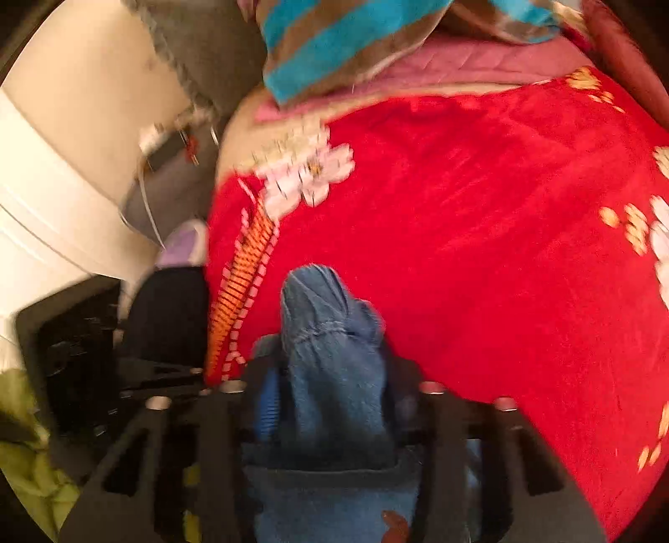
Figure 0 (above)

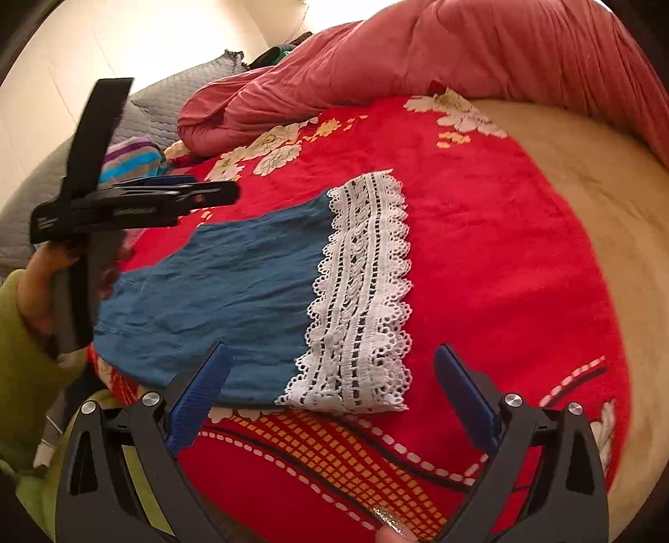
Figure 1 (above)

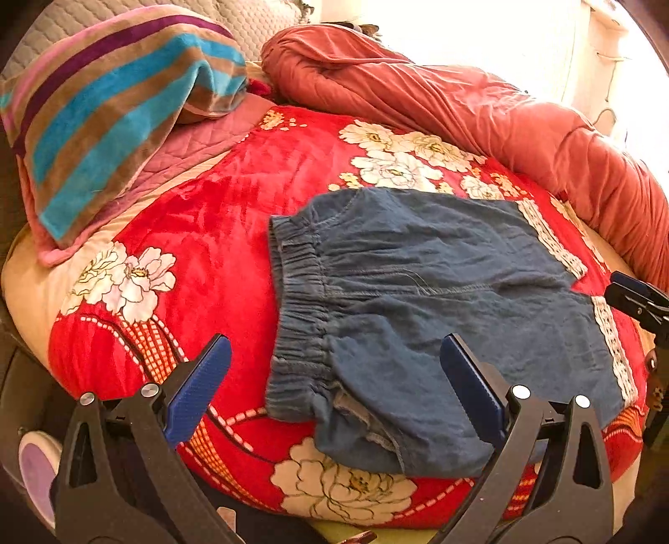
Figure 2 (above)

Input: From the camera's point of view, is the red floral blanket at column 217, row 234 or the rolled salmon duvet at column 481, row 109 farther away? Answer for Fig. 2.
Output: The rolled salmon duvet is further.
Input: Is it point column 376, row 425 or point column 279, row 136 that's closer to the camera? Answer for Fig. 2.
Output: Point column 376, row 425 sits closer.
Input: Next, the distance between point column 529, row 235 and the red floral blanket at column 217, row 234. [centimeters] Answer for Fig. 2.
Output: Approximately 50.1 cm.
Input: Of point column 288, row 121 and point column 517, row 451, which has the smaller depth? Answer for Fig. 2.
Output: Point column 517, row 451 is nearer the lens.
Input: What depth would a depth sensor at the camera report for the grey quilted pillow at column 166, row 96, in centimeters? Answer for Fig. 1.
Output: Estimated at 96.6 cm.
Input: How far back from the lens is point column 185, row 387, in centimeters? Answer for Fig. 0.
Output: About 15.0 cm.
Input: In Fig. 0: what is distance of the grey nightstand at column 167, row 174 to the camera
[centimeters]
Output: About 55.7 cm from the camera.
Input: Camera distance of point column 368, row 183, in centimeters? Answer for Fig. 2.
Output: Depth: 37.9 cm.
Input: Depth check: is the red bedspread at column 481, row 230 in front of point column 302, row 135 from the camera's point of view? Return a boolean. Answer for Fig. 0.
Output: true
